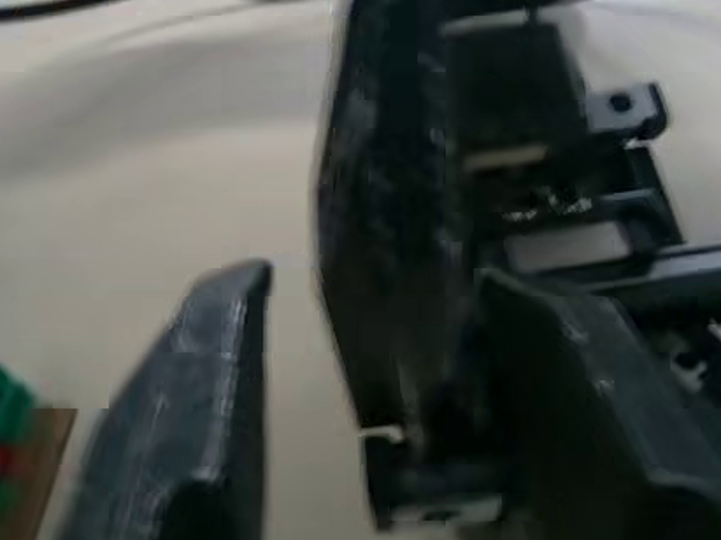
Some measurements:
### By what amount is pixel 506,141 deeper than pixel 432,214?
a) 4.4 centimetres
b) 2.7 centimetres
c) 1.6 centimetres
a

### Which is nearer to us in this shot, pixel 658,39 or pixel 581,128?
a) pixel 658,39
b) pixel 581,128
b

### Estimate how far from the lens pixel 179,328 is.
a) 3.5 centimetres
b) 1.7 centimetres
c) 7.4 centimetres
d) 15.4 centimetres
c

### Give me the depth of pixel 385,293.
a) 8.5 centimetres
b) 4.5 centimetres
a

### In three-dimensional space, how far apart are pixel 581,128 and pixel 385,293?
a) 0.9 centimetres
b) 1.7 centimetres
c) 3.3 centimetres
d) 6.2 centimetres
d

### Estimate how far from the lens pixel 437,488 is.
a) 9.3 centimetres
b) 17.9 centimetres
a

